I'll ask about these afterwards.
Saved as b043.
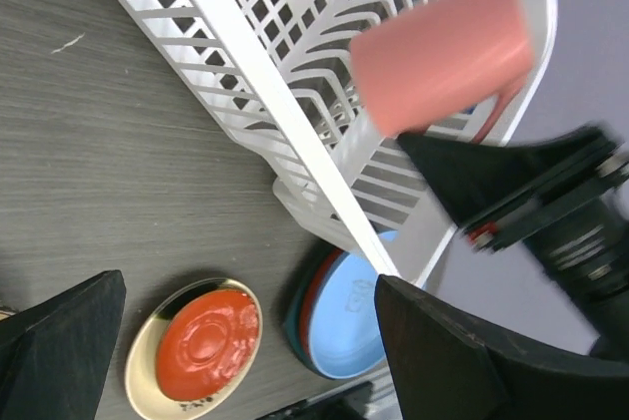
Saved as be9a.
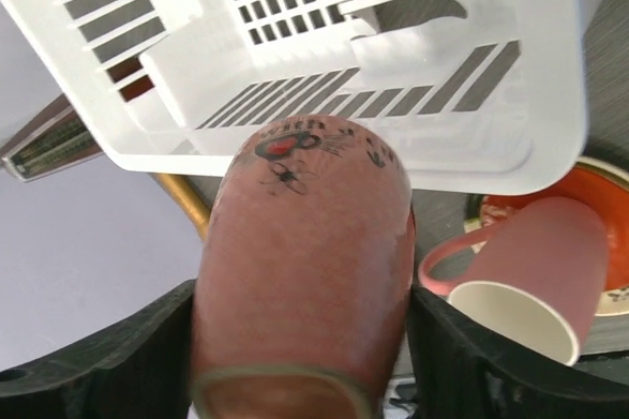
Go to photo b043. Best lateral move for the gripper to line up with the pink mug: right.
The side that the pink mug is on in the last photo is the right.
